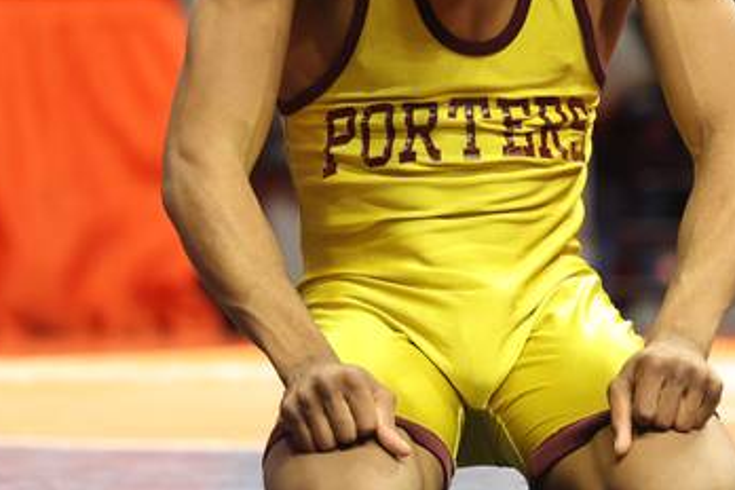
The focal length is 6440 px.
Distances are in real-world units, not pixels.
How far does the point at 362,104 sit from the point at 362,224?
0.15 metres

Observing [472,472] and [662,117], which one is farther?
[662,117]

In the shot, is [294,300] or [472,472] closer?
[294,300]

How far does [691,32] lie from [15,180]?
729 cm

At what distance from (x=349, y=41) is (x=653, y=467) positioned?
67 centimetres

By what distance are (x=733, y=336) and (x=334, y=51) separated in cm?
772

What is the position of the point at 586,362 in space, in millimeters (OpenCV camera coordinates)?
(241, 129, 7085)

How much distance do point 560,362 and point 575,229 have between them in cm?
37

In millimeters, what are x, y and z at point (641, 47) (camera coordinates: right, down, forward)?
(621, -449, 14613)

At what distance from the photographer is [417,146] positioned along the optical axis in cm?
721

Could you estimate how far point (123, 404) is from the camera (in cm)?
1174

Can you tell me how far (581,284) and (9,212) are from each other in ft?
23.5

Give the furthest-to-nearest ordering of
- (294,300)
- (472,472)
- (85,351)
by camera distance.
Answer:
(85,351) → (472,472) → (294,300)

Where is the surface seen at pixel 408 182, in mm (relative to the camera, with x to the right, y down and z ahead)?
(46, -70, 7223)

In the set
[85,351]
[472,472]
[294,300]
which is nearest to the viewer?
[294,300]

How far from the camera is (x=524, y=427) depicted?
713cm

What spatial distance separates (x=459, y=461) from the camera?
24.0 ft

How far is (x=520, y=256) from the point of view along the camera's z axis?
728 centimetres

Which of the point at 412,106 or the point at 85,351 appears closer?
the point at 412,106

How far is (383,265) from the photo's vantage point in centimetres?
724

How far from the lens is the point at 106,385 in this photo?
12.5m

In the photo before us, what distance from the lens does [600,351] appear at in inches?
279

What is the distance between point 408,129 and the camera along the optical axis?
7.21 meters
